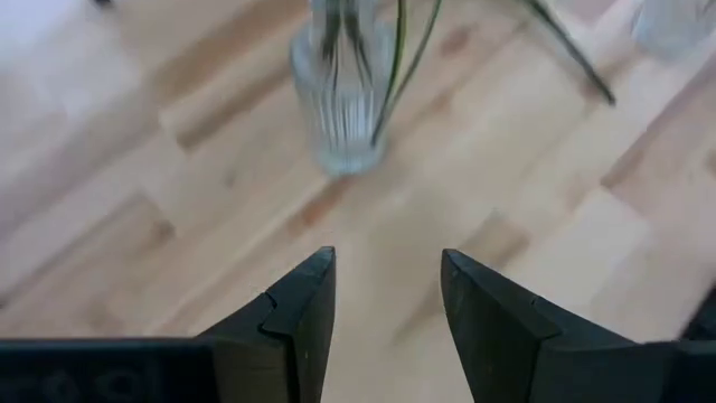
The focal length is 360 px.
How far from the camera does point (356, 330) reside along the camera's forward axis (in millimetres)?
224

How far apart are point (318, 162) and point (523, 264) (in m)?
0.157

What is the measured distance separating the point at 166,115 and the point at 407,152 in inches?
7.28

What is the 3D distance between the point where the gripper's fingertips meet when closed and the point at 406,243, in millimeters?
136

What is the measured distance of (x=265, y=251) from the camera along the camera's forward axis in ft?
0.786

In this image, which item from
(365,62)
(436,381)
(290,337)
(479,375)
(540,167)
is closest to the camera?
(290,337)

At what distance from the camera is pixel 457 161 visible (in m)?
0.264

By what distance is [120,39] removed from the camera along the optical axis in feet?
0.976

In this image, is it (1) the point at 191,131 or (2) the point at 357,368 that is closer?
(2) the point at 357,368

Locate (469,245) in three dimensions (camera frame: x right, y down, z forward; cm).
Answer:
(7.3, 2.8, 24.3)

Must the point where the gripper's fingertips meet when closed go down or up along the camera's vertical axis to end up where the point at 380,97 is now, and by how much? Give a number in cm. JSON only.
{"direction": "up", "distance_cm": 8.1}

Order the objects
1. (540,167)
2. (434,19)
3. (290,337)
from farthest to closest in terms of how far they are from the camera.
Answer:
1. (434,19)
2. (540,167)
3. (290,337)

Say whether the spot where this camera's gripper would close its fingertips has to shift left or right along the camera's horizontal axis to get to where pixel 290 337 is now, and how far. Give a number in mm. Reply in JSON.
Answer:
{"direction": "left", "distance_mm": 22}

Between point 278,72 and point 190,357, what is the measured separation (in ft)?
0.937

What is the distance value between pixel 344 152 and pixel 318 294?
0.169m

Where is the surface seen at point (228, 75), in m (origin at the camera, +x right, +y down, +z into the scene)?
(-0.105, -0.102, 0.287)

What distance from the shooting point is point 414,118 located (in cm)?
27.6

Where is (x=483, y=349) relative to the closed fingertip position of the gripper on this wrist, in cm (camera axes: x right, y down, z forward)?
(1.8, 1.4, -2.9)

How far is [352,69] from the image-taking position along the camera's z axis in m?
0.185

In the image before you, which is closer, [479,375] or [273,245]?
[479,375]

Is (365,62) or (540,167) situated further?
(540,167)

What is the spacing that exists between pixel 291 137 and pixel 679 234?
282 millimetres

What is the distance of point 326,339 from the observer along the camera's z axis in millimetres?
94

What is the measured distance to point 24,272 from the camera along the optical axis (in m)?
0.232

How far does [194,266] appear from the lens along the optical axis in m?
0.235

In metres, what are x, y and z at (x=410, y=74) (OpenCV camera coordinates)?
(0.040, -0.104, 0.290)

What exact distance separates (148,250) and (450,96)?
0.802 feet
